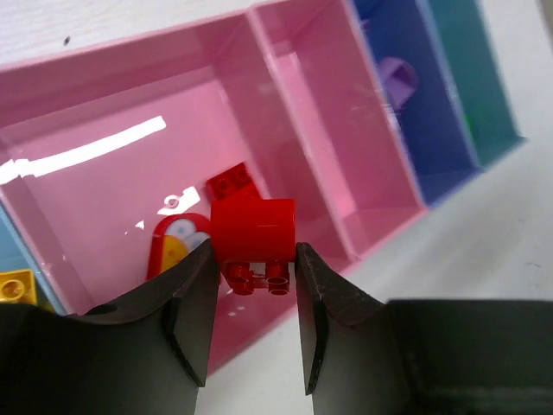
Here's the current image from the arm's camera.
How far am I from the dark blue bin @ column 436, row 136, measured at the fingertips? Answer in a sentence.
Right now, the dark blue bin @ column 436, row 136 is 22.3 cm from the gripper tips.
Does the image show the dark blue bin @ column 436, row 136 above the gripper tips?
Yes.
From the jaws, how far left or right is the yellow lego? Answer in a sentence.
In the left-right direction, the yellow lego is displaced from the claw by 10.8 cm to the left.
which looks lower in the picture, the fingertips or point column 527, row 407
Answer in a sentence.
Point column 527, row 407 is lower in the picture.
